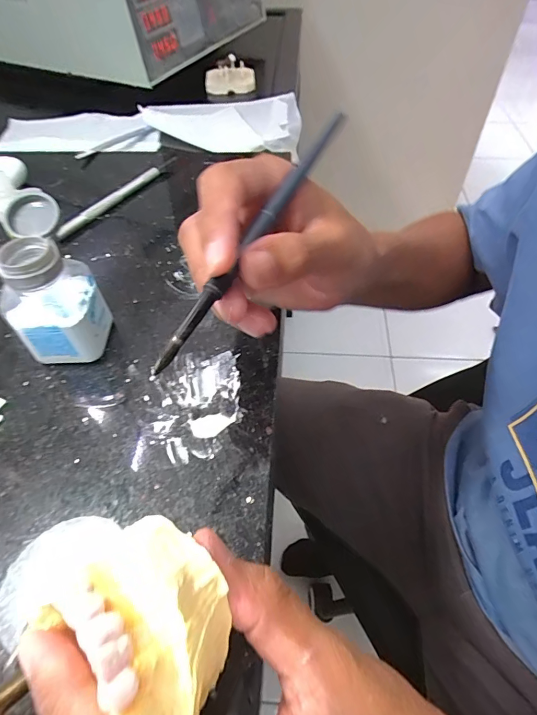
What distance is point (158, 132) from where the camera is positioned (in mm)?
479

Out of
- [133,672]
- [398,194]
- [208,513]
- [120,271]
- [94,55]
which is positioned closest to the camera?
[133,672]

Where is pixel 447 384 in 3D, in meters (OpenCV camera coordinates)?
(0.288, 0.043, 0.651)

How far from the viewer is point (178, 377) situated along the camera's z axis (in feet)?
0.78

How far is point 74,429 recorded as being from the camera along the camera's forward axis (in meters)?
0.22

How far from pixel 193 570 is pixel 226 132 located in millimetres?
528

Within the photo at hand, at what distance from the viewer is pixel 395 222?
1.13m

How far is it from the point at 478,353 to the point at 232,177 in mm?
1183

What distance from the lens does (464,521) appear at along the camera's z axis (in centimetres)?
37.6

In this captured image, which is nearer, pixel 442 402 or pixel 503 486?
pixel 503 486

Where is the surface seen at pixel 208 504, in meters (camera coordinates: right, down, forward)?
(-0.028, 0.070, 0.193)

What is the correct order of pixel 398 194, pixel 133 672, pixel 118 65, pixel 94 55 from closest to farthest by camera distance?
pixel 133 672 < pixel 94 55 < pixel 118 65 < pixel 398 194

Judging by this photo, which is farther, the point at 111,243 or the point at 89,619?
the point at 111,243

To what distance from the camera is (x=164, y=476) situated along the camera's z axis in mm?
203

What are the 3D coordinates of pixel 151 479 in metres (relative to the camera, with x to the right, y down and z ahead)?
(-0.058, 0.061, 0.202)

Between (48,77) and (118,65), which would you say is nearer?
(48,77)

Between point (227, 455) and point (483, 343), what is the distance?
1147 mm

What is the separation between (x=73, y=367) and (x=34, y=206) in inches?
3.65

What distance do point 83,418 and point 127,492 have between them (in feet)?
0.17

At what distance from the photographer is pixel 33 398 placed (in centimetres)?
23.1

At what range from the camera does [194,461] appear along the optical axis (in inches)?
8.14

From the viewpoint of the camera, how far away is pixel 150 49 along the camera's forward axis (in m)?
0.50

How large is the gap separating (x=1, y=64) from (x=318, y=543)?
92.4 centimetres
